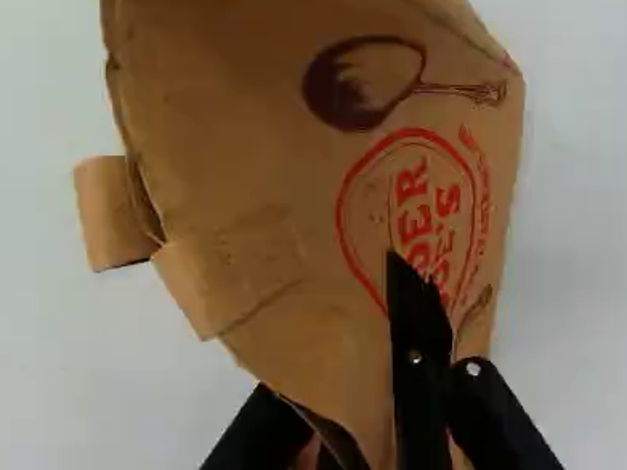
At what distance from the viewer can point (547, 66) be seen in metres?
0.32

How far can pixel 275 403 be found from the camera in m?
0.12

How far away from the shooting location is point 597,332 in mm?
356

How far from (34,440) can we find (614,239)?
0.65 m

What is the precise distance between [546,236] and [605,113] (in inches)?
5.26

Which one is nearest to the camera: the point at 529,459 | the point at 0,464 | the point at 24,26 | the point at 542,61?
the point at 529,459

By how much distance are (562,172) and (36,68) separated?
0.53 meters

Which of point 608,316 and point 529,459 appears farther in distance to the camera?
point 608,316

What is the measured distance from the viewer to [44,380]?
46.5 cm

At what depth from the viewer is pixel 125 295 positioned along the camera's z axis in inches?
17.10

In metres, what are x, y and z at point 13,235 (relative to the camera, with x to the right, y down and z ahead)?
(-0.298, -0.002, 0.443)

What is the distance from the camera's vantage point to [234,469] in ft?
0.34

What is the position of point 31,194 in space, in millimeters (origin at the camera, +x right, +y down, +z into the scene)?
(-277, -42, 432)

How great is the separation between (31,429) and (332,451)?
1.651 ft

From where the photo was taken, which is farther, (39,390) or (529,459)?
(39,390)

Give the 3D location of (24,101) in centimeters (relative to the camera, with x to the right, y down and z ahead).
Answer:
(-28.0, -13.3, 41.8)

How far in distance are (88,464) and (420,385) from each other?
1.605ft

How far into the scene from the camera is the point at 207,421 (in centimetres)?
44.3

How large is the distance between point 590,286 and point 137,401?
48.4cm

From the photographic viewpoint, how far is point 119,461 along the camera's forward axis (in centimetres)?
46.8

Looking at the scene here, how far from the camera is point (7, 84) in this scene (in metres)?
0.42

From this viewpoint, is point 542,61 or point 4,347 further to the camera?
point 4,347

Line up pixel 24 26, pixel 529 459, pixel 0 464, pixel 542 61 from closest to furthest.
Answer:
pixel 529 459
pixel 542 61
pixel 24 26
pixel 0 464
